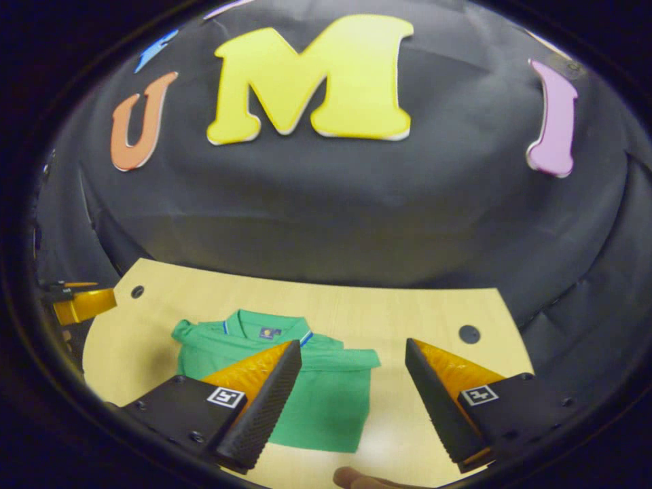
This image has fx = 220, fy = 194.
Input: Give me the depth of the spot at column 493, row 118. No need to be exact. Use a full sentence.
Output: The distance from the camera to the spot at column 493, row 118 is 9 inches.
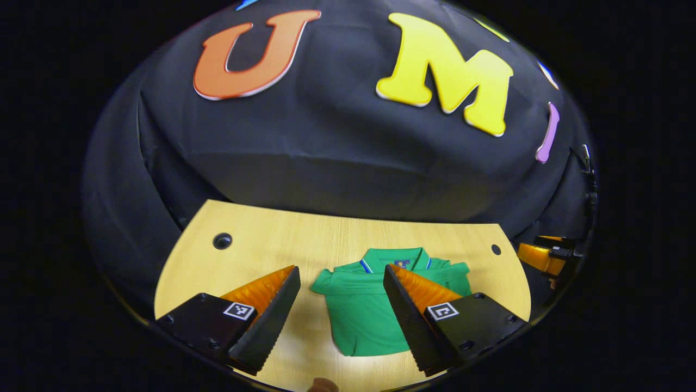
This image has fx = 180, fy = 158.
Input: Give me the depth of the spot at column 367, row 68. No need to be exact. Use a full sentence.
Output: The distance from the camera to the spot at column 367, row 68 is 9 inches.
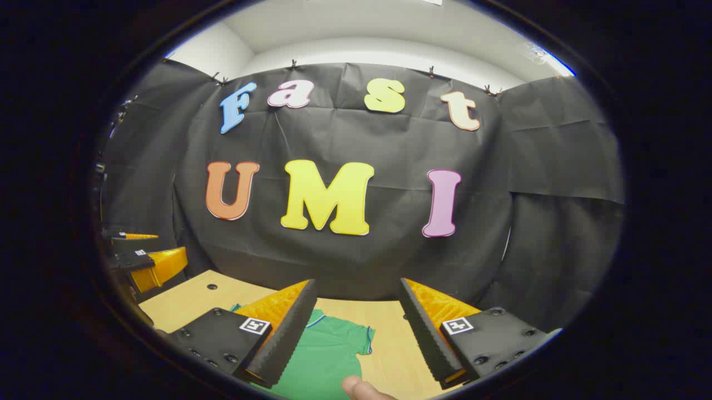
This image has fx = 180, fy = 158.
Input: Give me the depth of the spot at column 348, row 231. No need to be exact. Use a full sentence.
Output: The distance from the camera to the spot at column 348, row 231 is 26 inches.
